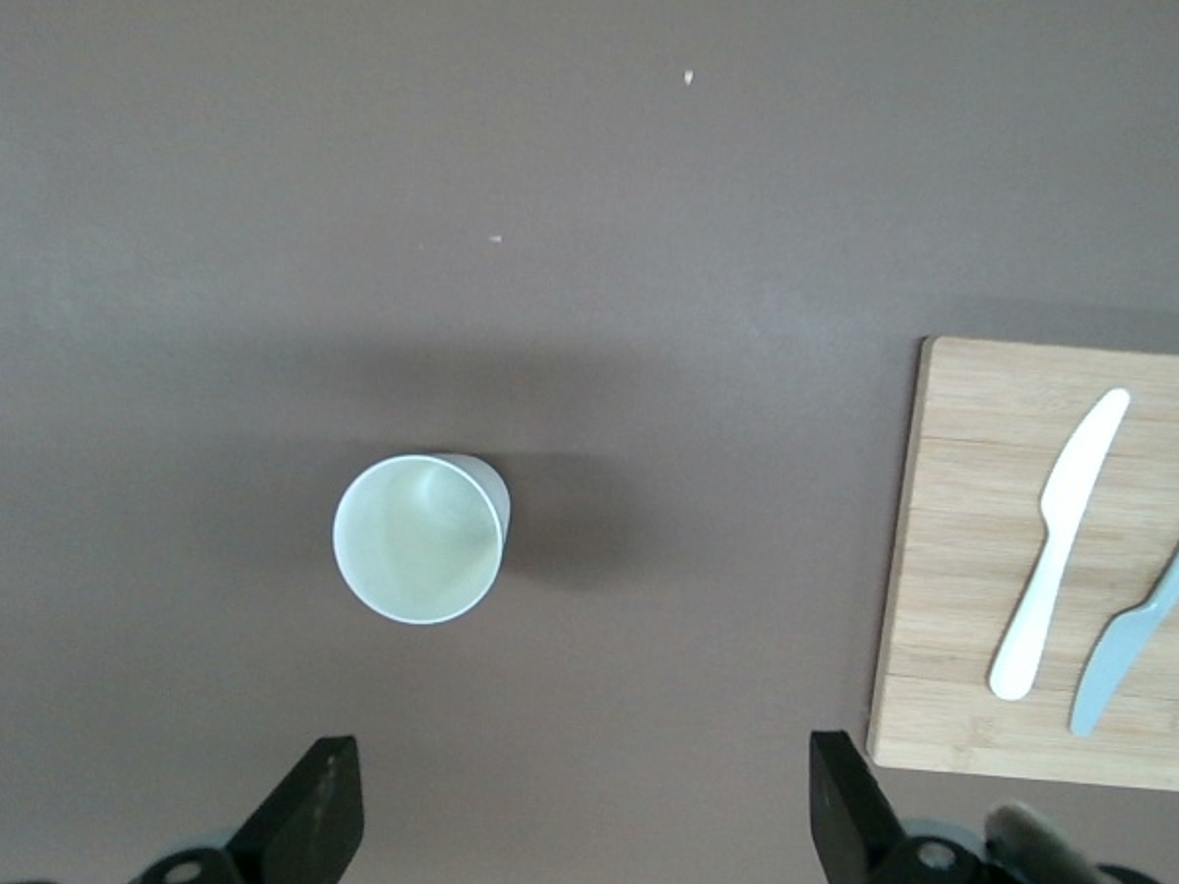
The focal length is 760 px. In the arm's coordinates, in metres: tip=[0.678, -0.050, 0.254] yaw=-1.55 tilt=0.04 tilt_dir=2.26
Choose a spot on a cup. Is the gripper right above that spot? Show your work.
Cup: pixel (422, 518)
Spot straight below the gripper: (623, 514)
Offset right in the image ≈ -0.107 m
Offset up in the image ≈ -0.001 m
Image right, in the arm's axes = (cos(yaw), sin(yaw)) = (cos(-1.55), sin(-1.55)) = (0.021, -1.000)
Image up, in the arm's axes = (-sin(yaw), cos(yaw)) = (1.000, 0.021)
Move = offset right × image right + offset up × image up = -0.107 × (0.021, -1.000) + (-0.001) × (1.000, 0.021) = (-0.003, 0.107) m
New position = tip + move = (0.678, -0.050) + (-0.003, 0.107) = (0.675, 0.057) m
Distance to move = √((-0.003)² + 0.107²) = 0.107 m
Lined up (within 0.02 m)? 0.107 ≥ 0.02, so no
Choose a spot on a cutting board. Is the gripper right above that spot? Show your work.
Cutting board: pixel (998, 406)
Spot straight below the gripper: (623, 514)
Offset right in the image ≈ 0.193 m
Offset up in the image ≈ 0.058 m
Image right, in the arm's axes = (cos(yaw), sin(yaw)) = (cos(-1.55), sin(-1.55)) = (0.021, -1.000)
Image up, in the arm's axes = (-sin(yaw), cos(yaw)) = (1.000, 0.021)
Move = offset right × image right + offset up × image up = 0.193 × (0.021, -1.000) + 0.058 × (1.000, 0.021) = (0.062, -0.192) m
New position = tip + move = (0.678, -0.050) + (0.062, -0.192) = (0.740, -0.242) m
Distance to move = √(0.062² + (-0.192)²) = 0.202 m
Lined up (within 0.02 m)? 0.202 ≥ 0.02, so no
